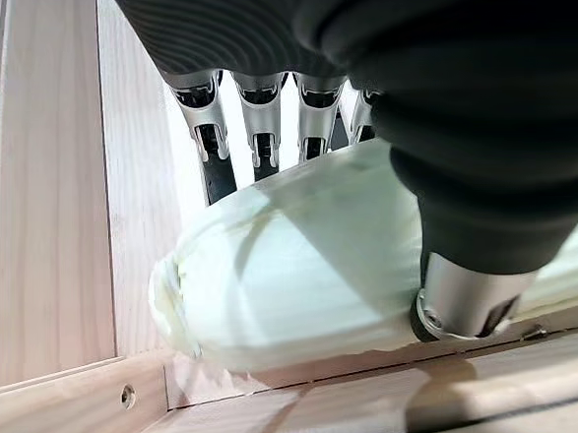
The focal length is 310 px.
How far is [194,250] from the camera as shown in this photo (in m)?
0.12

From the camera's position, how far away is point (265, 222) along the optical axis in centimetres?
11.4

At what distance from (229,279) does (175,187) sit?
0.389 feet

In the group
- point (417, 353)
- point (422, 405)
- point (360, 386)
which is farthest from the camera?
point (417, 353)

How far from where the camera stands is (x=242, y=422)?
0.09m

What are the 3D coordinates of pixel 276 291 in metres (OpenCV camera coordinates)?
(-0.004, 0.027, 0.106)

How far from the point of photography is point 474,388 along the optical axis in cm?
6.9

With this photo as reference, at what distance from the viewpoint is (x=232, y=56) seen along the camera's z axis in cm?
7.8

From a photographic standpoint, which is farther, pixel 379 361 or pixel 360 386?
pixel 379 361

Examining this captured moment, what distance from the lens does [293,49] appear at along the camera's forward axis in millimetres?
71

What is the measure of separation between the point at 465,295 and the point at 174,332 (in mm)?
101

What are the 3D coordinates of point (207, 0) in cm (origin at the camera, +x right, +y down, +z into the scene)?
(-1.6, -4.1, 6.3)

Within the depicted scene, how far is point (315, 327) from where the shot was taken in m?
0.10

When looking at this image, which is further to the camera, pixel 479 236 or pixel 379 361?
pixel 379 361

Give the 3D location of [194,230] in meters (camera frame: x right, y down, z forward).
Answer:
(-0.038, 0.006, 0.125)

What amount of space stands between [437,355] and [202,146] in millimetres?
133

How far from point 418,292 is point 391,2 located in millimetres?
79

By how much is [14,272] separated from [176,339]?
0.247ft

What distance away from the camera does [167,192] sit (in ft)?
0.68

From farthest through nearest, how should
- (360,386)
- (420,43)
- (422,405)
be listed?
(360,386), (422,405), (420,43)

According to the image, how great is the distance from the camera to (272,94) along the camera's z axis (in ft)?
0.42

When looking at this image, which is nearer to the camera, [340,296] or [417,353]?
[340,296]

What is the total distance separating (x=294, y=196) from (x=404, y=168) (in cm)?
5.2
